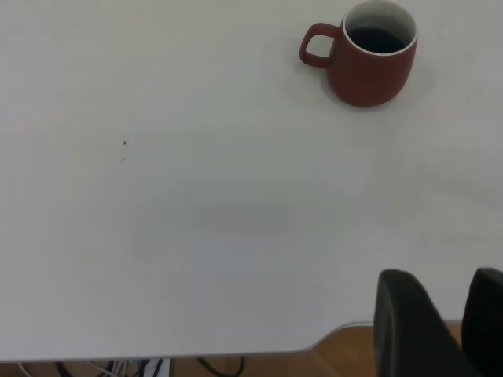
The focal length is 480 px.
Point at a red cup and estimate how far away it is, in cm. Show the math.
Location: (373, 67)
Endpoints: (340, 22), (403, 85)
Apparent span = √((403 − 340)² + (85 − 22)²) = 89 px
True span ≈ 10.1 cm
Distance = focal length × true span ÷ apparent span = 480 × 10.1 ÷ 89 = 54.5 cm
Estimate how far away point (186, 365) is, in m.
1.264
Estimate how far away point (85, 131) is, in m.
0.559
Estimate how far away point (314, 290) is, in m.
0.475
